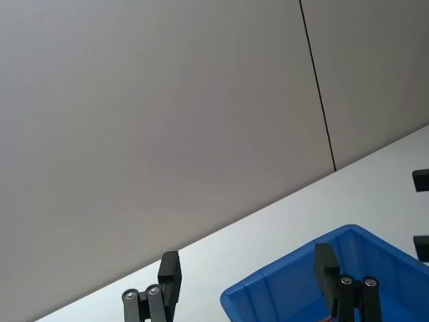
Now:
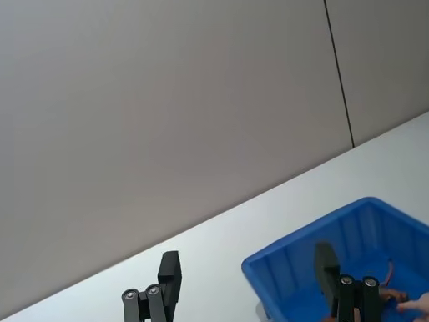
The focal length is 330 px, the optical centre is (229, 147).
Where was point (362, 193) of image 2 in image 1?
[344, 220]
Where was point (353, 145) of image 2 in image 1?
[335, 169]
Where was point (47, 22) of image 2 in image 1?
[25, 42]
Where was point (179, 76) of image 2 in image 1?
[160, 99]
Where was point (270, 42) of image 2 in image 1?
[253, 67]
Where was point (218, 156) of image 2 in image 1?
[199, 180]
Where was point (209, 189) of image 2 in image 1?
[190, 214]
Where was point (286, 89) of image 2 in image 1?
[268, 113]
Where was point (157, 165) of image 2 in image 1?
[136, 189]
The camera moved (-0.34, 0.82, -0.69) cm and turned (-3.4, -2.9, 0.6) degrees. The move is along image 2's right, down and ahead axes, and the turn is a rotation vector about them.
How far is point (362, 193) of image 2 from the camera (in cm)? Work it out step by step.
In image 1: (344, 220)
Lens distortion: small
Corrected for the turn = (344, 220) rotated by (3.4, 2.9, -0.6) degrees = (362, 200)
Shift in y = 200 − 193 = 7 px, too small to triangulate
Depth ≈ 51.9 cm
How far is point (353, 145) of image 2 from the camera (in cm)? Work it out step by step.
In image 1: (335, 169)
Lens distortion: small
Corrected for the turn = (335, 169) rotated by (3.4, 2.9, -0.6) degrees = (354, 148)
Shift in y = 148 − 145 = 3 px, too small to triangulate
Depth ≈ 69.1 cm
